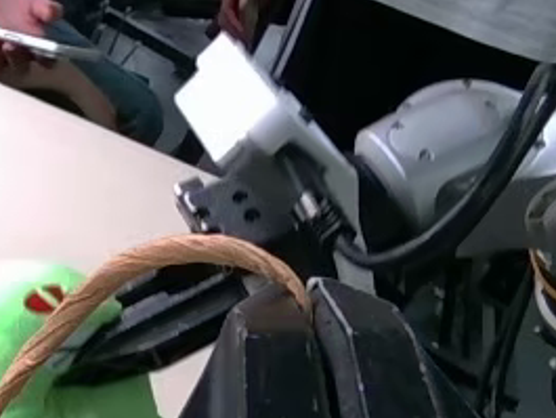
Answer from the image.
Judging by eye, pixel 246,124 is 10 in from the camera.
The camera sees pixel 229,211 at a depth of 10 in.
Pixel 196,295 and pixel 336,196 sit about 2 in from each other.
The direct distance between pixel 343,179 and pixel 540,40 works out to 32 in.
The distance separating pixel 309,55 and pixel 246,124 is roughly 33 in.
Given pixel 540,40 and pixel 196,295, the farther one from the lens is pixel 540,40.
Out of pixel 309,55 and pixel 336,196, closest to the camera is pixel 336,196.
From where the picture was taken, pixel 343,179 is about 10 in away.
